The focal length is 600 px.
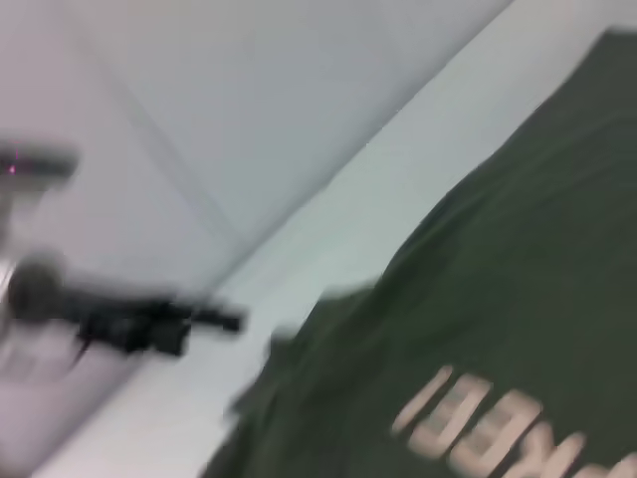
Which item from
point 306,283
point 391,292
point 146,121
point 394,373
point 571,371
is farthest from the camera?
point 146,121

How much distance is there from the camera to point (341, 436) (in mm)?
454

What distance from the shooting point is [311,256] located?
0.746 metres

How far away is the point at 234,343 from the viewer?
0.693 metres

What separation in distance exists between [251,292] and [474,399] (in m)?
0.418

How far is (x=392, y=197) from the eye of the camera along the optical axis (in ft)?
2.418

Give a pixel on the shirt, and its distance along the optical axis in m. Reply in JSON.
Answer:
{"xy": [497, 298], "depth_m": 0.470}

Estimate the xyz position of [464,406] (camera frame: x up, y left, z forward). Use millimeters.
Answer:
(-111, -94, 408)

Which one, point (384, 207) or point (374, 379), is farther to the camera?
point (384, 207)

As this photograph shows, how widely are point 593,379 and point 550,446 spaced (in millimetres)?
50

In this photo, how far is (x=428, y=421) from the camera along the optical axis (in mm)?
417

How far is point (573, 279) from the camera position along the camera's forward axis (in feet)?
1.435

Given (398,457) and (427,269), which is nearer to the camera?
(398,457)

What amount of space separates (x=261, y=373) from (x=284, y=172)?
389mm

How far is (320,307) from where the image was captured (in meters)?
0.626

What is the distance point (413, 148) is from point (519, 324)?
0.426 metres

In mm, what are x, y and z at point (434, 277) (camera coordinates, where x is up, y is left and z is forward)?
(-32, -96, 529)

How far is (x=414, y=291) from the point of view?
1.733 feet
